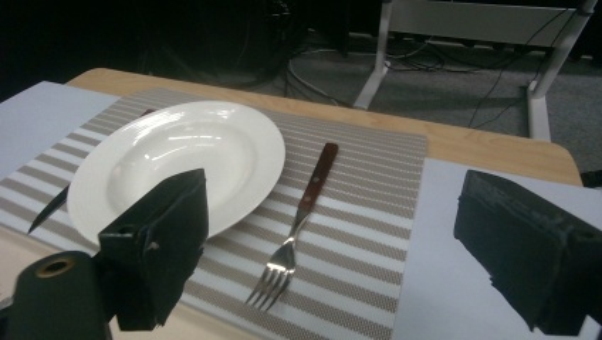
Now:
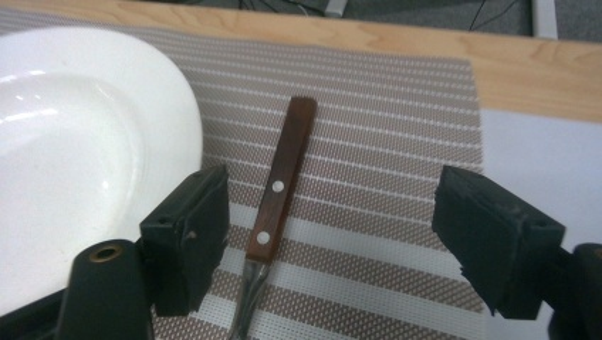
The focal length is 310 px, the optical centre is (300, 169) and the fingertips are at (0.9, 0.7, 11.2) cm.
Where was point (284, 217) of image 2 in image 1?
[317, 194]
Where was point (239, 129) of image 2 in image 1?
[297, 156]
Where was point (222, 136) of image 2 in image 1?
[288, 159]
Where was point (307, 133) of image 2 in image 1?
[332, 160]
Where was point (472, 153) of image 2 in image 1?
[415, 176]
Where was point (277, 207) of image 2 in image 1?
[314, 189]
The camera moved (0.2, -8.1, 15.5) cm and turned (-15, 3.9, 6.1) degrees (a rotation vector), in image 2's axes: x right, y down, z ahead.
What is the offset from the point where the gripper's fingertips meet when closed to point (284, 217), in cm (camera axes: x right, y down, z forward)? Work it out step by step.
Match in image 1: (317, 194)
Lens distortion: small
With the camera's turn undone = (317, 194) rotated by (15, -3.9, -6.1) degrees = (294, 111)
Shift in y = 111 − 217 = -106 px
Pixels from centre = 111 − 169 = -58 px
Depth = (focal length × move down − pixels from centre × move ahead) ÷ shift = (310 × (-8.1) − (-58) × 15.5) ÷ (-106) = (-2511 − (-899)) ÷ (-106) = -1612 ÷ (-106) = 15.2 cm
Right of the camera = (x − centre x) × depth ÷ focal length = (284 − 300) × 15.2 ÷ 310 = -0.8 cm
Down from the camera = (y − centre y) × depth ÷ focal length = (217 − 169) × 15.2 ÷ 310 = 2.4 cm
From the fingertips = (right, down, depth) − fingertips = (-0.8, 2.4, 15.2) − (0.9, 0.7, 11.2) = (-1.7, 1.7, 4.0) cm
Is that point where the fingertips would close? no
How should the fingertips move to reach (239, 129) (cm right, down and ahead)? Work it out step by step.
Match in image 1: (297, 156)
Lens distortion: small
With the camera's turn undone = (297, 156) rotated by (15, -3.9, -6.1) degrees = (269, 73)
Shift in y = 73 − 129 = -56 px
Pixels from centre = 73 − 169 = -96 px
Depth = (focal length × move down − pixels from centre × move ahead) ÷ shift = (310 × (-8.1) − (-96) × 15.5) ÷ (-56) = (-2511 − (-1488)) ÷ (-56) = -1023 ÷ (-56) = 18.3 cm
Right of the camera = (x − centre x) × depth ÷ focal length = (239 − 300) × 18.3 ÷ 310 = -3.6 cm
Down from the camera = (y − centre y) × depth ÷ focal length = (129 − 169) × 18.3 ÷ 310 = -2.4 cm
From the fingertips = (right, down, depth) − fingertips = (-3.6, -2.4, 18.3) − (0.9, 0.7, 11.2) = (-4.5, -3.1, 7.1) cm
Is that point where the fingertips would close? no
